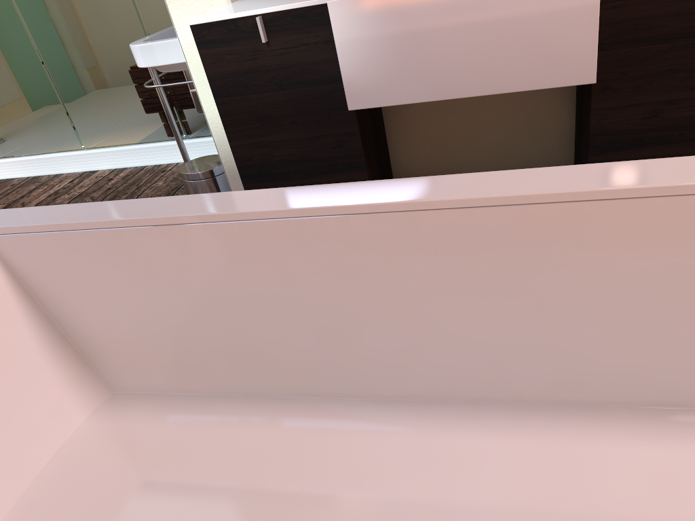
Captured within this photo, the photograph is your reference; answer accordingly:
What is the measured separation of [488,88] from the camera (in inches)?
59.8

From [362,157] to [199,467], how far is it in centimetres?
107

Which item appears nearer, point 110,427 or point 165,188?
point 110,427

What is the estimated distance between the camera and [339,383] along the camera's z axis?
42.6 inches

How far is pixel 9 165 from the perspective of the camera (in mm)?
3796

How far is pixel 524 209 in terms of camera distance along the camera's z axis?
2.72 ft

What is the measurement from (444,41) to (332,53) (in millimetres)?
316

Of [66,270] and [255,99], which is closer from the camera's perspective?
[66,270]

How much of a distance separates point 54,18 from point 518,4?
9.07 feet

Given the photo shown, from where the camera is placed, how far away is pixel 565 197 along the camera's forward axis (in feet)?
2.64

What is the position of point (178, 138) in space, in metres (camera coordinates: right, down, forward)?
(-0.73, -0.63, 2.60)

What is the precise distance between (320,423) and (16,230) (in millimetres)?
632

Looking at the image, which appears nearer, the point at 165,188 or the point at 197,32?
the point at 197,32

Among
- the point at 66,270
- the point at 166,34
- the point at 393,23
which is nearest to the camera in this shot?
the point at 66,270

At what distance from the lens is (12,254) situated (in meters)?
1.09

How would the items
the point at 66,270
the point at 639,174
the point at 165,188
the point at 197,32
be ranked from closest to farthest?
the point at 639,174, the point at 66,270, the point at 197,32, the point at 165,188

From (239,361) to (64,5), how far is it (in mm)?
2889

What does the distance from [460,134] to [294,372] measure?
1.28m

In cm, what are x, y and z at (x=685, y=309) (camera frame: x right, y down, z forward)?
(49, 4, 86)

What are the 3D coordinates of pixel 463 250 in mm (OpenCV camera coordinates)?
(172, -50, 887)

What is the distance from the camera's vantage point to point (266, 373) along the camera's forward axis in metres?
1.11

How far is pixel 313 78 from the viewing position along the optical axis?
1.67 m

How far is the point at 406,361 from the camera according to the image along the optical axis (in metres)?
1.03
